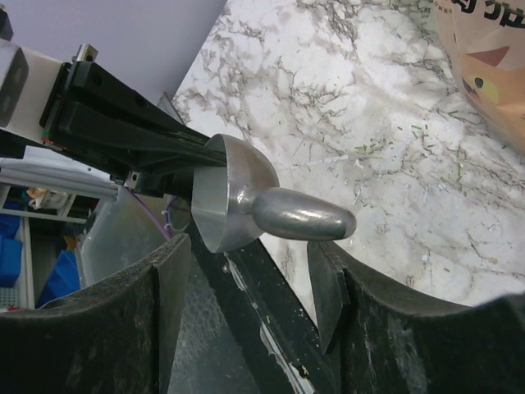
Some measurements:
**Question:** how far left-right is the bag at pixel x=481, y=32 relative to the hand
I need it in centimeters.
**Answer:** Approximately 13.1 cm to the right.

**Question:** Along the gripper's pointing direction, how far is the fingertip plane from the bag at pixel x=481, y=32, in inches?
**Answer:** 4.0 in or so.

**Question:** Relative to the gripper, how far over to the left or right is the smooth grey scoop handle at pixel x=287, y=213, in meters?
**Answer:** Close to 0.015 m to the right.

